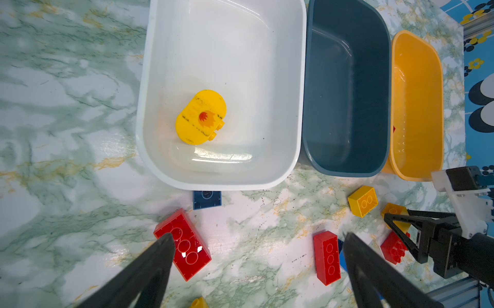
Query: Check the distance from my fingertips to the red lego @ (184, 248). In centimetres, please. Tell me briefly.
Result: The red lego @ (184, 248) lies roughly 13.9 cm from the fingertips.
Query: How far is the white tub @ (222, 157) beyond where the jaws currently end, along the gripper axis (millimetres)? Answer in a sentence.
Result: The fingertips would come level with the white tub @ (222, 157) after a forward move of 137 mm.
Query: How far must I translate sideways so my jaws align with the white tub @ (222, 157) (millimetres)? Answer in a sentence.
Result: The TCP must translate sideways to align with the white tub @ (222, 157), by 44 mm to the left.
